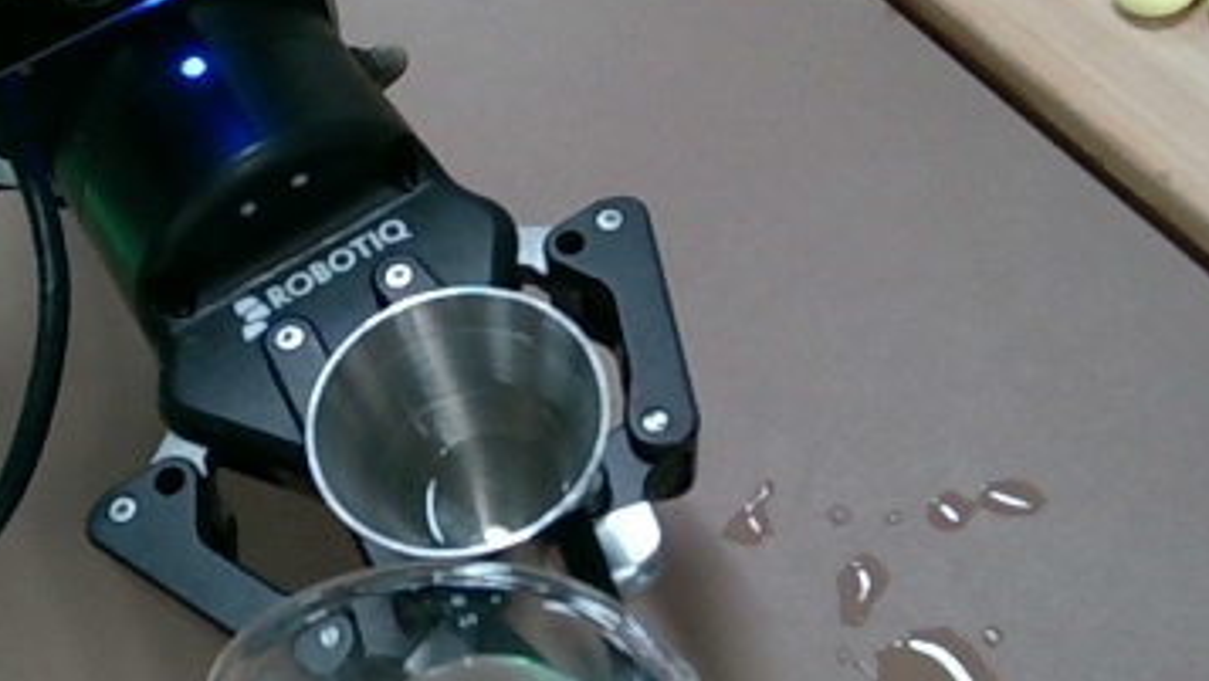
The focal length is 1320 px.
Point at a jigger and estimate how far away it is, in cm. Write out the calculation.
Pixel: (445, 411)
Endpoints: (303, 425), (614, 425)
Span in pixels = 614 - 303 = 311 px
Physical span ≈ 4.9 cm
Distance from the camera = focal length · physical span / span in pixels = 1320 · 4.9 / 311 = 20.8 cm
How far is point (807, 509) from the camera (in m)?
0.34
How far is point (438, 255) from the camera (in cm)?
25.7
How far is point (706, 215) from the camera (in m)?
0.39
